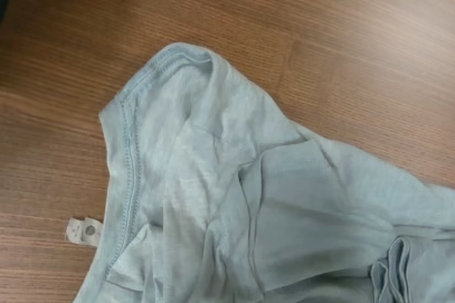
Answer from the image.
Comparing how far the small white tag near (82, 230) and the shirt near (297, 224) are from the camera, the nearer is the small white tag.
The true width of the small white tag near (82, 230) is 21 mm.
